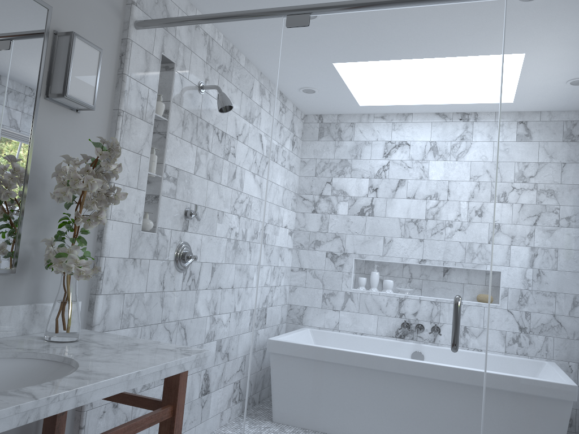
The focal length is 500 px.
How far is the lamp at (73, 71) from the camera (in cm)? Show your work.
Edges: (79, 35), (69, 108)
Real size ≈ 28.8 cm
Size in pixels = √((79 - 69)² + (108 - 35)²) = 74 px
Distance from the camera = focal length × real size / size in pixels = 500 × 28.8 / 74 = 194.6 cm
